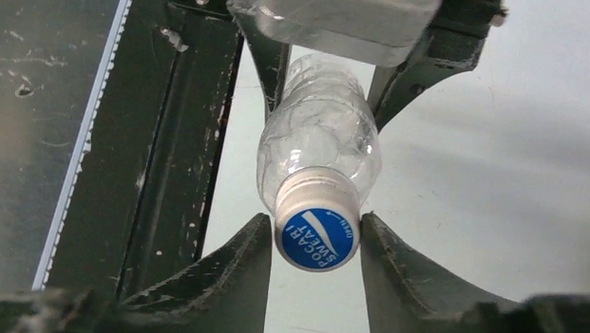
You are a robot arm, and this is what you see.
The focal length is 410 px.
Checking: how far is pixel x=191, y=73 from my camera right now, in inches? 17.2 in or so.
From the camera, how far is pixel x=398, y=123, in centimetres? About 46.4 cm from the camera.
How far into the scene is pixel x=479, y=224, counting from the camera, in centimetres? Around 44.7 cm.
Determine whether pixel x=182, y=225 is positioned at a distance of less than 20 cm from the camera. no
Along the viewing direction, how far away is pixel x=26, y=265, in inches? About 14.3 in.
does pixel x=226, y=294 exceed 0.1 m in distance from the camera no
